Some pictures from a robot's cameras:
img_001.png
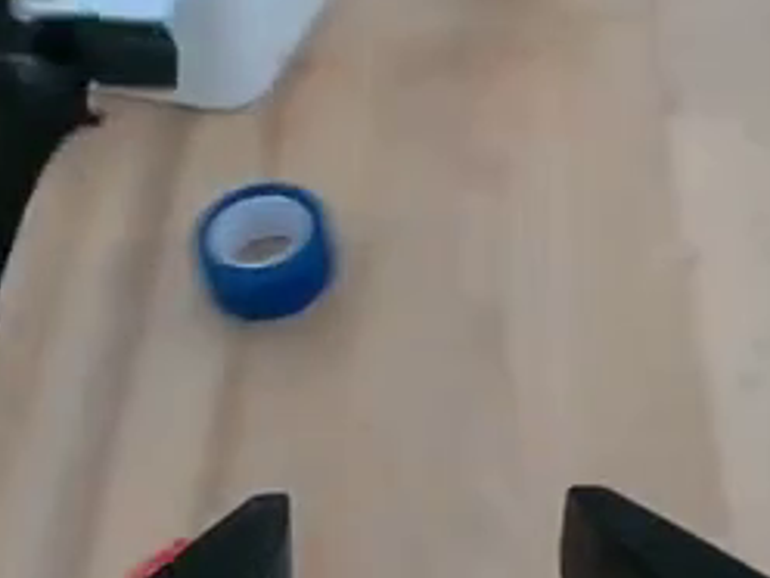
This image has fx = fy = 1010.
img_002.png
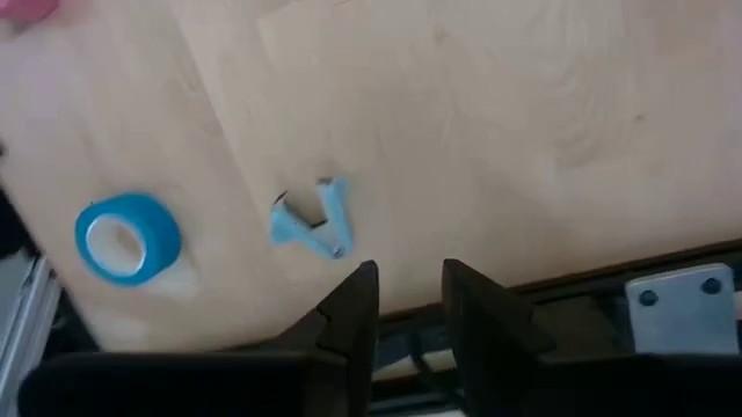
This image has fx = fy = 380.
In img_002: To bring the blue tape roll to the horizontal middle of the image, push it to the right.
